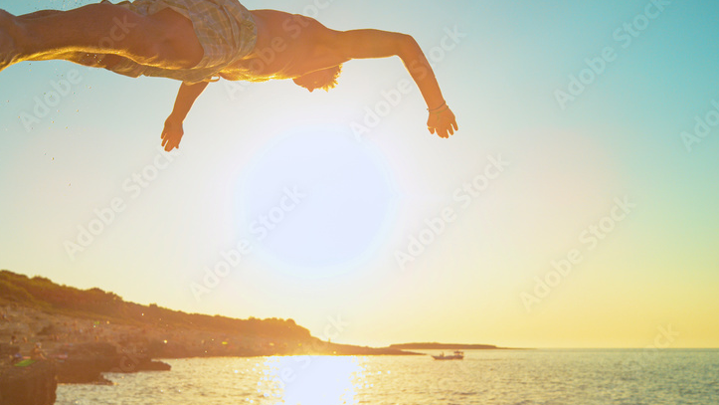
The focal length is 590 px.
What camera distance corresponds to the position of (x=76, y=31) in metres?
2.89

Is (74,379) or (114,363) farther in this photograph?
(114,363)

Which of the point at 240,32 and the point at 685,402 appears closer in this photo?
the point at 240,32

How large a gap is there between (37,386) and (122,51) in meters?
26.9

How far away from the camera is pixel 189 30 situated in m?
3.34

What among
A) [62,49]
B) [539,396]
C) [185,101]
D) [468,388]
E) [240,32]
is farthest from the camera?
[468,388]

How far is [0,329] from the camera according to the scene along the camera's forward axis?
173 feet

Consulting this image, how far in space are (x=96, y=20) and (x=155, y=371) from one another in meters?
72.9

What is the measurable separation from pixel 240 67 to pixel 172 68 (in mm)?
497

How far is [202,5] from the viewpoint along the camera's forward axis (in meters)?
3.47

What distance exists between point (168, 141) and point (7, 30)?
214 centimetres

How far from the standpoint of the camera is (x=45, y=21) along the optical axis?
2.86 metres

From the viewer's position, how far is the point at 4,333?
172 ft

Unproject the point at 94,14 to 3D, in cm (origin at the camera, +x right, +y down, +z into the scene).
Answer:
(-137, -98, 301)

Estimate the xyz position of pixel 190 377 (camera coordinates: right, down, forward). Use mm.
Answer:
(-17997, 18569, 62806)

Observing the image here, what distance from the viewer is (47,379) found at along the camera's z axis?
26.7 meters

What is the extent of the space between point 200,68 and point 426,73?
1.54 metres

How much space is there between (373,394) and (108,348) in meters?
26.2

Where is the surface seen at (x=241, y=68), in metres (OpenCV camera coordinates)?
(-0.78, -0.89, 3.86)

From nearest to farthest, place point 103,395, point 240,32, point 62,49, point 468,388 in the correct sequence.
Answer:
1. point 62,49
2. point 240,32
3. point 103,395
4. point 468,388

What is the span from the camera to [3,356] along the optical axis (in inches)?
1317

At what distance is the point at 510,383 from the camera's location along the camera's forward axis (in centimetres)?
6503

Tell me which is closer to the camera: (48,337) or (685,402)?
(685,402)
